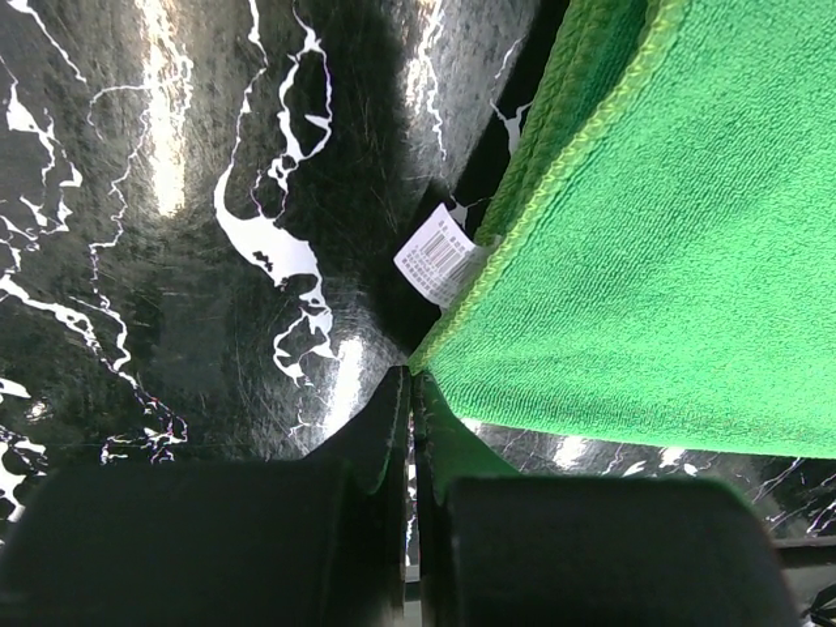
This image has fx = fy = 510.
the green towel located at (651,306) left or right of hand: Right.
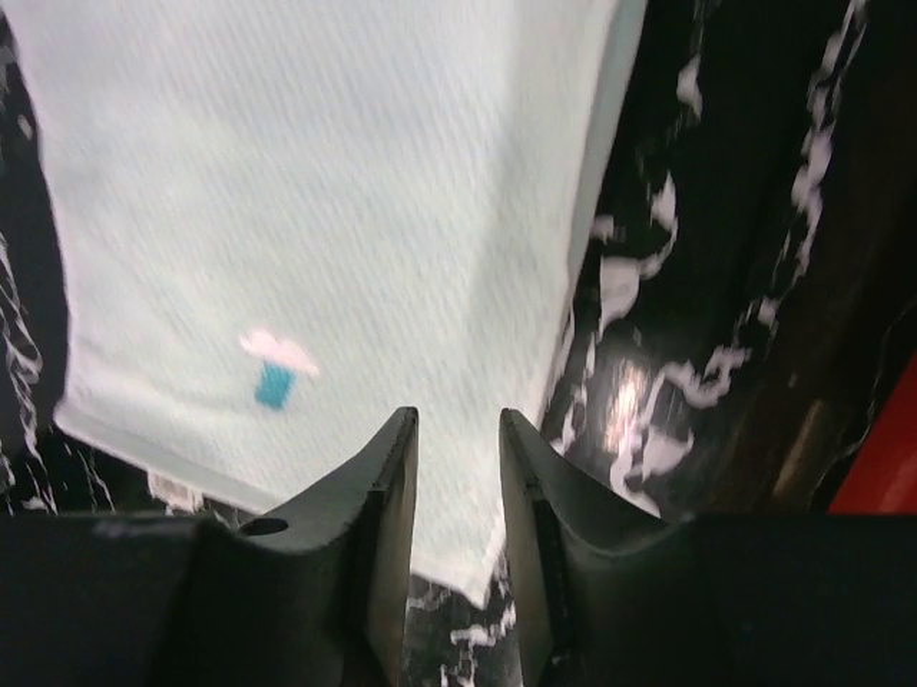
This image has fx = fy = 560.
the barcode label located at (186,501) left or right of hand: Left.
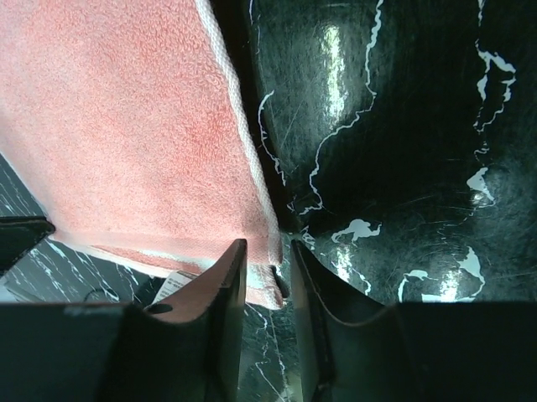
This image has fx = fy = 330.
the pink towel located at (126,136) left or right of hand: Left.
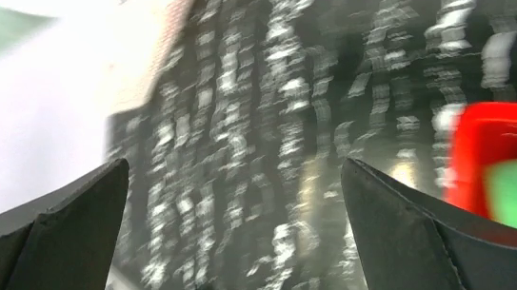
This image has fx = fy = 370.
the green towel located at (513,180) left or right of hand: Right.
